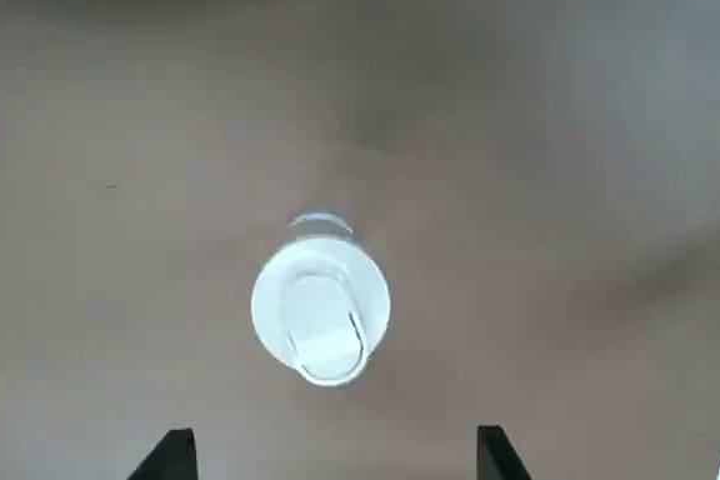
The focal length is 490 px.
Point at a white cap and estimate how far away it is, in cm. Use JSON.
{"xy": [320, 294], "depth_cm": 17.1}
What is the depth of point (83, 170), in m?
0.394
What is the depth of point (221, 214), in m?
0.410
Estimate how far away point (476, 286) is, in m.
0.442
